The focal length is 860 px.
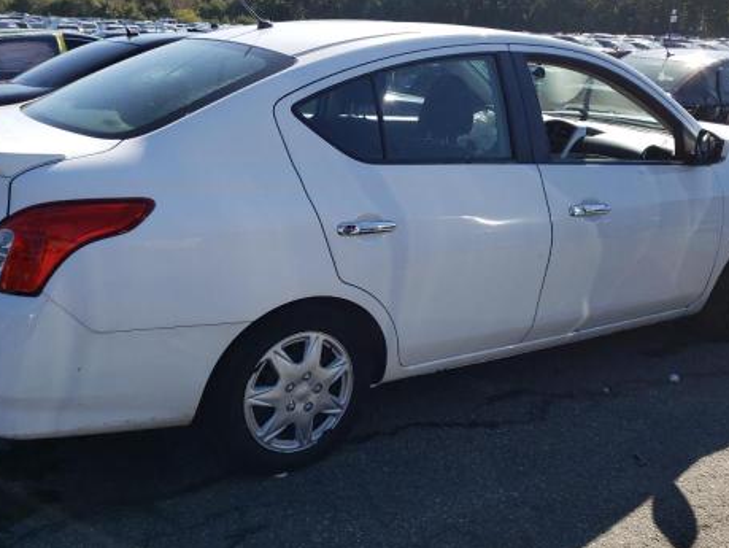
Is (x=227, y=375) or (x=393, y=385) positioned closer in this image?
(x=227, y=375)

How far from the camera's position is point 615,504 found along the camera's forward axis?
10.7 ft

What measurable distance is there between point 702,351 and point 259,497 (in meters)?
2.89

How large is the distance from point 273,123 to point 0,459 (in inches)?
66.7

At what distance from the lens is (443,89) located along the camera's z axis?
141 inches

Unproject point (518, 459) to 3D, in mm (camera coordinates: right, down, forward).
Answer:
(633, 765, 3567)

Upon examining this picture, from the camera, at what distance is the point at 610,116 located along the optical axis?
197 inches

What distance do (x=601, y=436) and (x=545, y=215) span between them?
3.30 ft

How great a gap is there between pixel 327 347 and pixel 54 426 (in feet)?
3.37

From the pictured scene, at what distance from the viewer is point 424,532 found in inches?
118

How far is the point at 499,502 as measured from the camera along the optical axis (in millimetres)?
3232

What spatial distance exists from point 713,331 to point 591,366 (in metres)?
0.85

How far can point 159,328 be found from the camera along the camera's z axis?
9.16ft

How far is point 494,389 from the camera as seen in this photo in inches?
167

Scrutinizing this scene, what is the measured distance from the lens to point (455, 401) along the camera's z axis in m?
4.10

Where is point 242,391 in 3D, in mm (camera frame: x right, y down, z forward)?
(-438, 421, 3066)

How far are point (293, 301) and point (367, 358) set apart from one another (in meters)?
0.50

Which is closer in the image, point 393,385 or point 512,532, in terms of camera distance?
point 512,532

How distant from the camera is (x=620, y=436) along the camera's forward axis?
12.5ft

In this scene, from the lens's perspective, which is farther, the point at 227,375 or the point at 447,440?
the point at 447,440

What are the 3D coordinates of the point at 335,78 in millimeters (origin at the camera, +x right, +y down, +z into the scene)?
(-108, -733, 3231)
